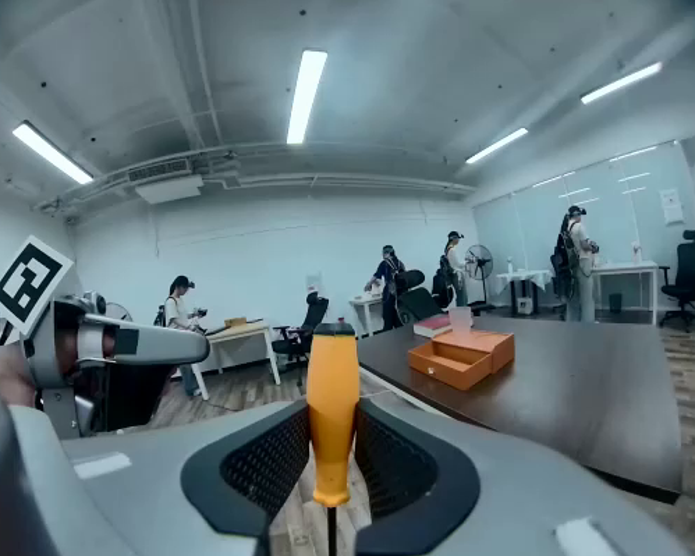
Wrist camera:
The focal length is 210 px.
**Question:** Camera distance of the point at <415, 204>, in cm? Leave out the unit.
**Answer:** 411.4

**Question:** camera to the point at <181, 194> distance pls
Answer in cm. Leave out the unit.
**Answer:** 261.3

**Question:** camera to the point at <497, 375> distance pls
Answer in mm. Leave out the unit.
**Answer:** 465

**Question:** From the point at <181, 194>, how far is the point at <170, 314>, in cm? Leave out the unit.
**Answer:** 189.9

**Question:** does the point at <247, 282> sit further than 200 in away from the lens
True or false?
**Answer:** False

